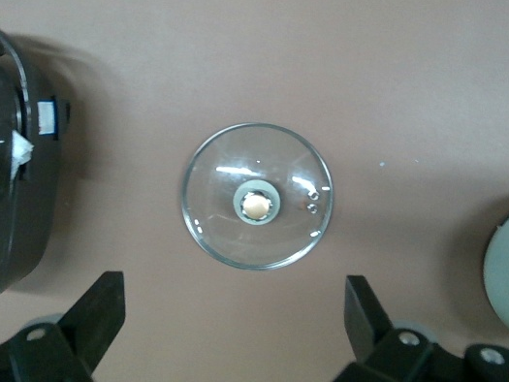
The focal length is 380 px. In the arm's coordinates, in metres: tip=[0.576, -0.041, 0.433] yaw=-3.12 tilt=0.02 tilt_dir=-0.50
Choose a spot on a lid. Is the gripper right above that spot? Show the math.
Lid: pixel (258, 194)
Spot straight below the gripper: (257, 171)
Offset right in the picture ~ 0.001 m
Offset up in the picture ~ -0.029 m
Picture right, in the arm's axes = (cos(yaw), sin(yaw)) = (cos(-3.12), sin(-3.12)) = (-1.000, -0.022)
Picture up, in the arm's axes = (-sin(yaw), cos(yaw)) = (0.022, -1.000)
Move = offset right * picture right + offset up * picture up = 0.001 * (-1.000, -0.022) + (-0.029) * (0.022, -1.000) = (-0.002, 0.029) m
Target = tip + move = (0.576, -0.041) + (-0.002, 0.029) = (0.574, -0.012) m
Distance to move = sqrt((-0.002)**2 + 0.029**2) = 0.029 m
Lined up (within 0.02 m)? 0.029 >= 0.02, so no
